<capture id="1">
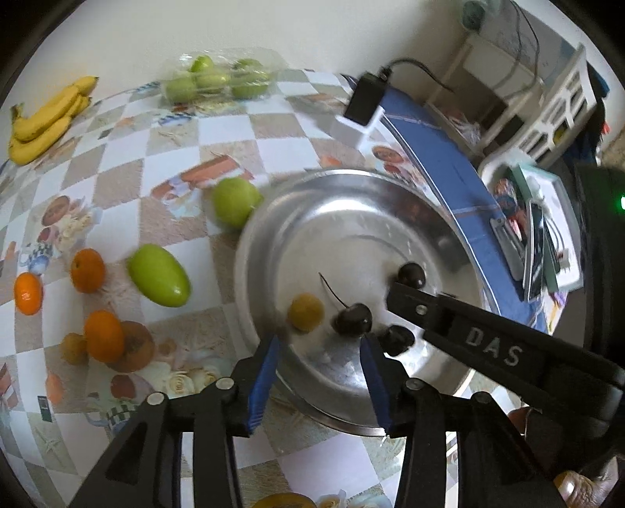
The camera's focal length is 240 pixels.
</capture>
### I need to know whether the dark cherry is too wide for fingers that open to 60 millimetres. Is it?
no

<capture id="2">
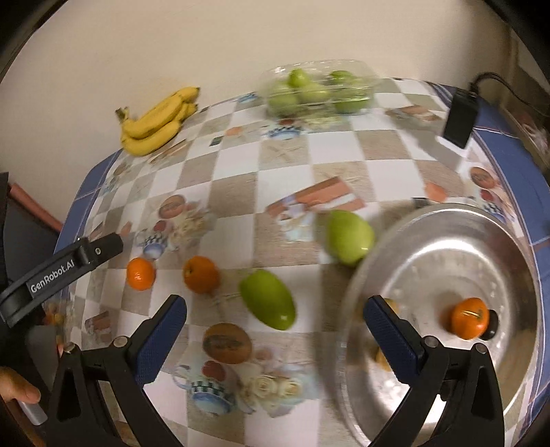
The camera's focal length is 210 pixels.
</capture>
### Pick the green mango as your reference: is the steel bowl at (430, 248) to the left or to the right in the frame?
right

